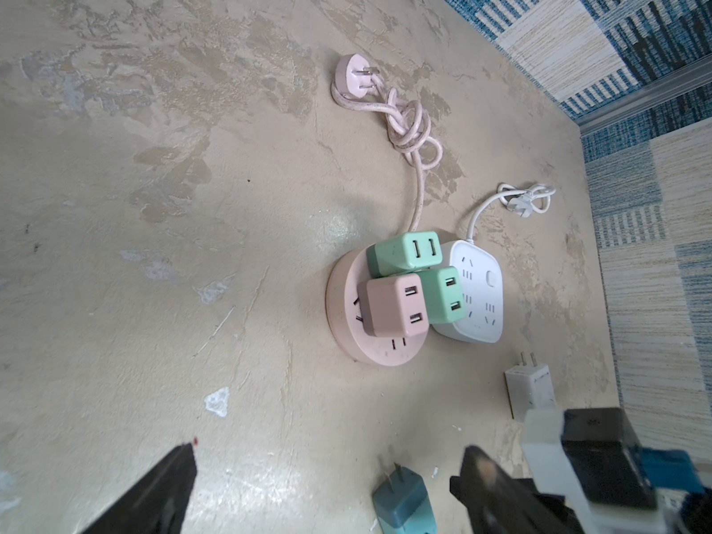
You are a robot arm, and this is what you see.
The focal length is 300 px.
Going by the picture, should the white power strip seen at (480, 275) be shifted right or left to make it less off-centre? -> left
From the wrist camera's view, on which side of the gripper, left or right, could another object sit without sharing the plug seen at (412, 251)'s side? -> left
For a narrow frame that holds only half the photo, left or right, which half should go in so the white power strip is included? -> right
